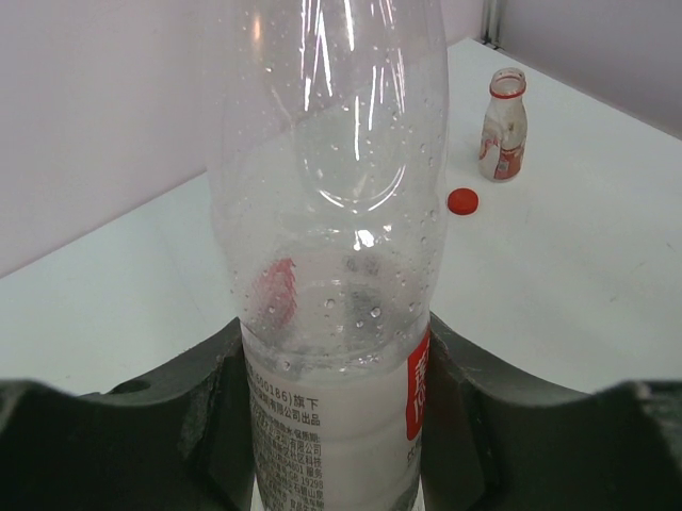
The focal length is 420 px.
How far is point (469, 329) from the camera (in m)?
0.46
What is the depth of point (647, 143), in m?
0.57
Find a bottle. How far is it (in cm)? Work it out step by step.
Position in the image: (505, 125)
Endpoints: (497, 181), (513, 68)
Span in the image = √((513 − 497)² + (181 − 68)²) = 114 px
True span ≈ 14.3 cm
Distance = focal length × true span / span in the image = 420 × 14.3 / 114 = 52.7 cm
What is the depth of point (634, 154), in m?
0.56
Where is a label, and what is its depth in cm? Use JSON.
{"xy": [335, 449], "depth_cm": 9.1}
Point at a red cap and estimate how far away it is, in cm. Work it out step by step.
Position in the image: (463, 201)
Endpoints: (448, 201), (477, 201)
Span in the image = 477 − 448 = 29 px
True span ≈ 3.9 cm
Distance = focal length × true span / span in the image = 420 × 3.9 / 29 = 56.5 cm
